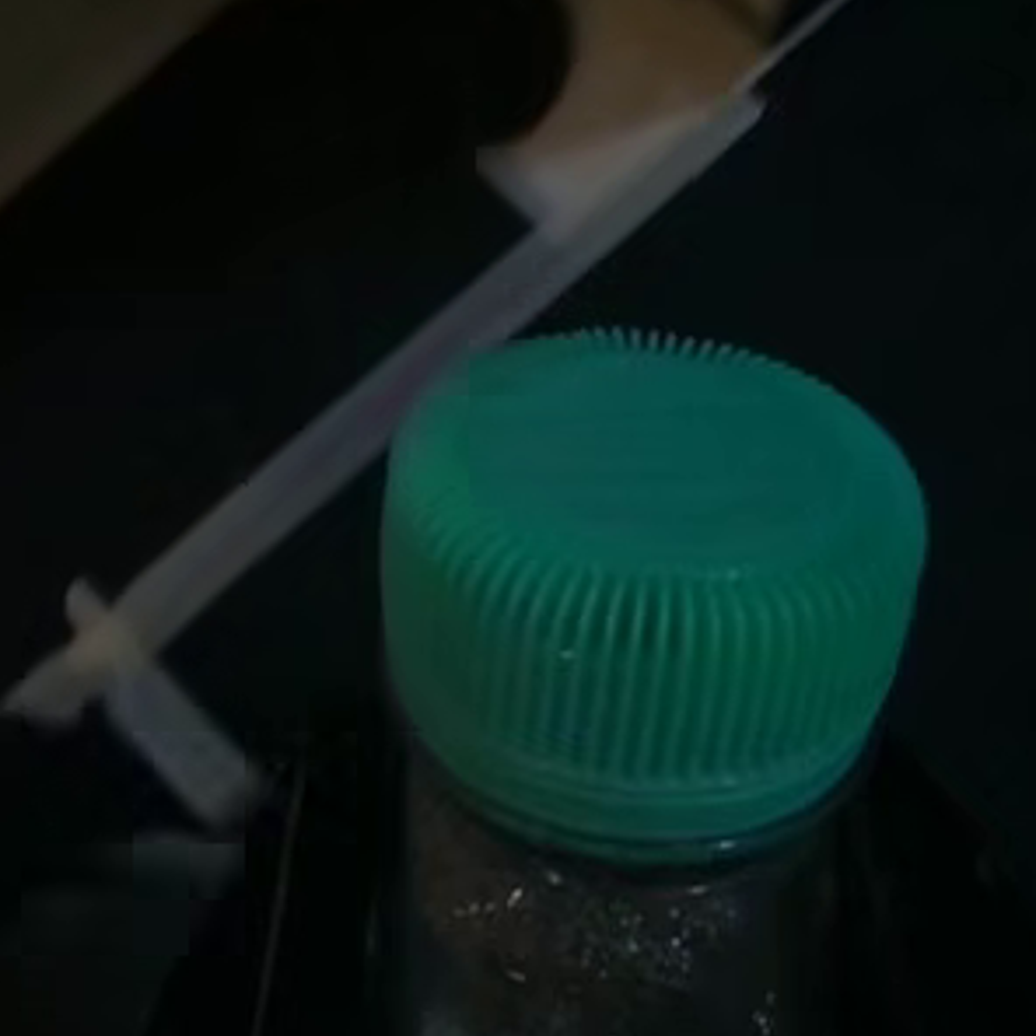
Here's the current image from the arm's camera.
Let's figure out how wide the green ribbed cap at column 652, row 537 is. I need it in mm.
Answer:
26
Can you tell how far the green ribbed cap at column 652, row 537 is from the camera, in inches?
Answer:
2.6
